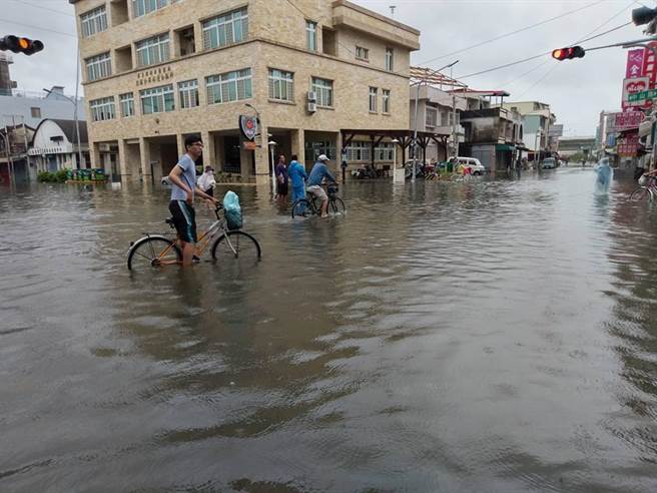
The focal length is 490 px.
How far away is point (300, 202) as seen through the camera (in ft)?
44.4

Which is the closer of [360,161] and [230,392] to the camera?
[230,392]

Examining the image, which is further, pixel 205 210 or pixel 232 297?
pixel 205 210

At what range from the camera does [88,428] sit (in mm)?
3088

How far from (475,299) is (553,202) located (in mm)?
13659

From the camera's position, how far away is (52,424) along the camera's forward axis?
3.14 m

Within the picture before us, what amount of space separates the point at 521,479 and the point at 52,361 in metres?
3.69

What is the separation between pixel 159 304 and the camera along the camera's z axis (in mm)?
5711

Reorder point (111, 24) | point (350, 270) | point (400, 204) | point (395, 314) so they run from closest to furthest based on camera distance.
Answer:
point (395, 314) < point (350, 270) < point (400, 204) < point (111, 24)

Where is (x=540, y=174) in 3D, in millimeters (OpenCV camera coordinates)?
(20154, -6813, 46469)

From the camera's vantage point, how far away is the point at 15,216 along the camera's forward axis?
1570 cm

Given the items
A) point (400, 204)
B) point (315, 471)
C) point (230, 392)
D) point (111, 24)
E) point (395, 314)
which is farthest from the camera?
point (111, 24)

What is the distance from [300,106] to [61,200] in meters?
17.4

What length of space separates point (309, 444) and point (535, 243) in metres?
7.67

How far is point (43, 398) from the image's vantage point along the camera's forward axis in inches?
137

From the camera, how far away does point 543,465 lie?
8.78ft

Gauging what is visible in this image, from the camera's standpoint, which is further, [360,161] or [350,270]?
[360,161]

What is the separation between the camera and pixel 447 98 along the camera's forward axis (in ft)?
175

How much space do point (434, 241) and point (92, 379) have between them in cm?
716

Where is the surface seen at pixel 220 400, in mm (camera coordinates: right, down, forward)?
(-756, 1080, 3430)

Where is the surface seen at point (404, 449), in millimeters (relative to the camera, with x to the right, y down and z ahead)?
(435, 1168, 2812)

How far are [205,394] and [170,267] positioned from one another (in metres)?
4.33

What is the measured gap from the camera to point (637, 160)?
161 feet
